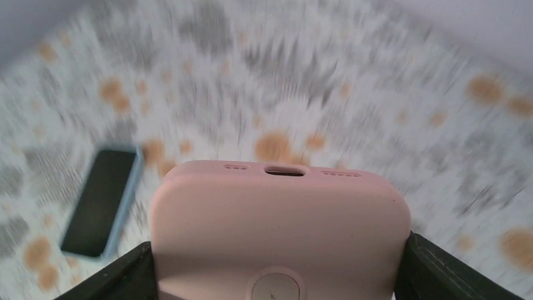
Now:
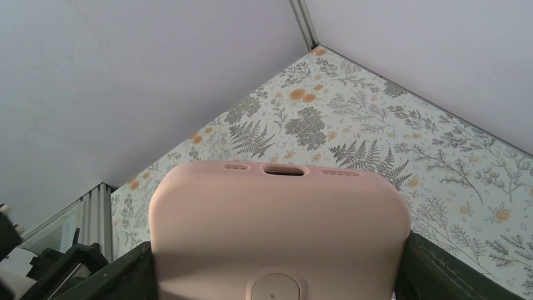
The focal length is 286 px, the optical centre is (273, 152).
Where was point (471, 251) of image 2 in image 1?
[409, 162]
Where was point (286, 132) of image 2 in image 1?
[180, 35]
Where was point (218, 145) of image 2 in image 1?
[83, 59]
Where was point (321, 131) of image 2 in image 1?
[228, 32]
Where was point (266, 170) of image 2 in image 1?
on the gripper
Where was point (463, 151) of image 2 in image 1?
[397, 48]
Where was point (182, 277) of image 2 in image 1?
moved
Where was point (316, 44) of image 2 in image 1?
out of view
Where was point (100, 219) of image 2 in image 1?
out of view
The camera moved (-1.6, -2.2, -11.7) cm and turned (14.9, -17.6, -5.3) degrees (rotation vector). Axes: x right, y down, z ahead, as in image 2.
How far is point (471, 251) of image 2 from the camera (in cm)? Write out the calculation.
Same point in image 1: (409, 162)
Lens distortion: small
Without the rotation = (409, 162) rotated by (-14.9, 17.6, 5.3) degrees = (548, 273)
Shift in x = 548 - 471 = 77 px
Pixels from centre = 548 - 273 = 275 px
Depth = (focal length · move right - pixels from centre · move ahead) / shift = (286 · (-1.6) - 275 · (-11.7)) / 77 = (-457.6 - (-3217.5)) / 77 = 2759.9 / 77 = 35.8 cm
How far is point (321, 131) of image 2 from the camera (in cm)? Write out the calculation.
Same point in image 1: (228, 32)
Lens distortion: small
Without the rotation = (228, 32) rotated by (-14.9, 17.6, 5.3) degrees = (324, 113)
Shift in y = 113 - 131 = -18 px
Pixels from centre = 113 - 152 = -39 px
Depth = (focal length · move down - pixels from centre · move ahead) / shift = (286 · (-2.2) - (-39) · (-11.7)) / (-18) = (-629.2 - 456.3) / (-18) = -1085.5 / (-18) = 60.3 cm
